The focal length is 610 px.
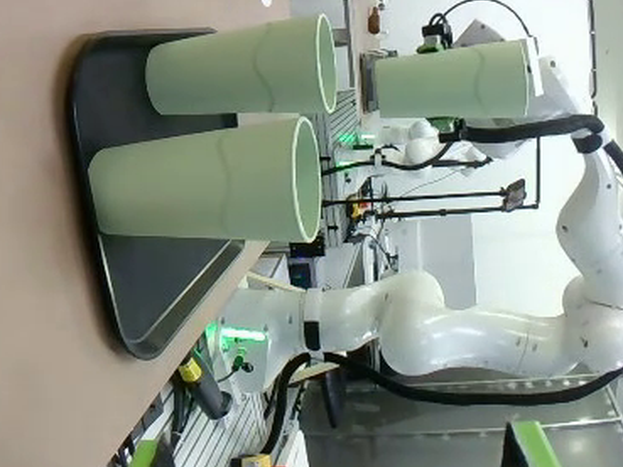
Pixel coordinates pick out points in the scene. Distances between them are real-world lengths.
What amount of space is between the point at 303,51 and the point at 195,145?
0.128 metres

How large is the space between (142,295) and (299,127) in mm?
207

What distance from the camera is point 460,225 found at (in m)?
2.865

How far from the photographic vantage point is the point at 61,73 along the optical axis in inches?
15.42

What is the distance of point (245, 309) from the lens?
105.6 centimetres

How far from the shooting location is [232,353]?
1.027 metres

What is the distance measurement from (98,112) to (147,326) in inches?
7.26

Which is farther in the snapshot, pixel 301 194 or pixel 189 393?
pixel 189 393

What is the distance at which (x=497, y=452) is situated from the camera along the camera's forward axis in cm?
399.4

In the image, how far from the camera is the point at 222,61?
1.597ft

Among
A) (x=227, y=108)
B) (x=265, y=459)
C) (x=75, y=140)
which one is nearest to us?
(x=75, y=140)

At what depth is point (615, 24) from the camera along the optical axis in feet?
11.871

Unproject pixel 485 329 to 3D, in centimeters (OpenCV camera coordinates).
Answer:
(28.0, 15.6, 95.1)

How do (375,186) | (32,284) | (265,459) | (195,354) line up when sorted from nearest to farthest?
(32,284), (195,354), (265,459), (375,186)

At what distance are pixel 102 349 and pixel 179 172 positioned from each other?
0.496 feet

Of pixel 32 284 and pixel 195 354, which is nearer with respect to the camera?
pixel 32 284

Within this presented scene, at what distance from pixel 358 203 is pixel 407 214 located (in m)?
0.348

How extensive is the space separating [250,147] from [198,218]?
6.1 cm

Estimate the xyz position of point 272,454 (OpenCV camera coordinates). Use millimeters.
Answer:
(-86, 464, 1226)

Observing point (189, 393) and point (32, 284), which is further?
point (189, 393)

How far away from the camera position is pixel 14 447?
32.4cm

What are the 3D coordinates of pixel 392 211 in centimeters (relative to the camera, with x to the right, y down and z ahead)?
(40.7, -11.1, 305.1)

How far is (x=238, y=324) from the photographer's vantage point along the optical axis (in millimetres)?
1046
